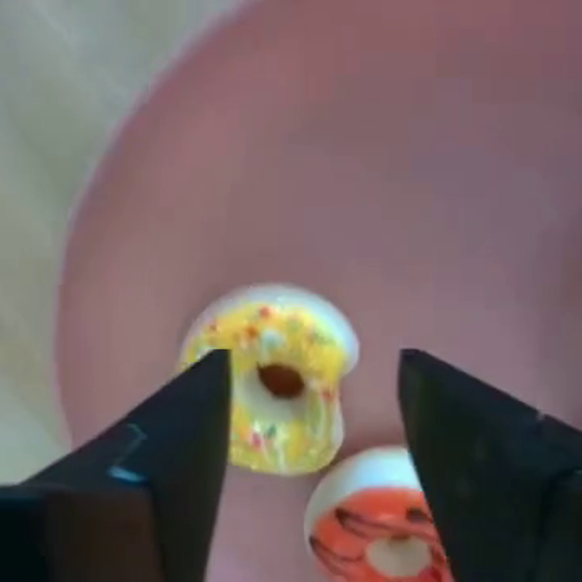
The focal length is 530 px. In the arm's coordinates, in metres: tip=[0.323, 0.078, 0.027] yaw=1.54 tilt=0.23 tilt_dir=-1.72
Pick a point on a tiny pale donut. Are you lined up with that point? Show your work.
Tiny pale donut: at (286, 333)
Where the gripper would land: (341, 333)
Offset right in the image ≈ -0.013 m
Offset up in the image ≈ 0.001 m
Image right, in the arm's axes = (cos(yaw), sin(yaw)) = (cos(1.54), sin(1.54)) = (0.031, 1.000)
Image up, in the arm's axes = (-sin(yaw), cos(yaw)) = (-1.000, 0.031)
Move = offset right × image right + offset up × image up = -0.013 × (0.031, 1.000) + 0.001 × (-1.000, 0.031) = (-0.001, -0.013) m
Goal = tip + move = (0.323, 0.078) + (-0.001, -0.013) = (0.322, 0.065) m
Distance to move = √((-0.001)² + (-0.013)²) = 0.013 m
Lined up (within 0.02 m)? 0.013 < 0.02, so yes
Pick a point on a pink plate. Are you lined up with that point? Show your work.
Pink plate: at (392, 154)
Where the gripper would land: (341, 333)
Offset right in the image ≈ 0.010 m
Offset up in the image ≈ 0.042 m
Image right, in the arm's axes = (cos(yaw), sin(yaw)) = (cos(1.54), sin(1.54)) = (0.031, 1.000)
Image up, in the arm's axes = (-sin(yaw), cos(yaw)) = (-1.000, 0.031)
Move = offset right × image right + offset up × image up = 0.010 × (0.031, 1.000) + 0.042 × (-1.000, 0.031) = (-0.042, 0.011) m
Goal = tip + move = (0.323, 0.078) + (-0.042, 0.011) = (0.281, 0.089) m
Distance to move = √((-0.042)² + 0.011²) = 0.043 m
Lined up (within 0.02 m)? 0.043 ≥ 0.02, so no
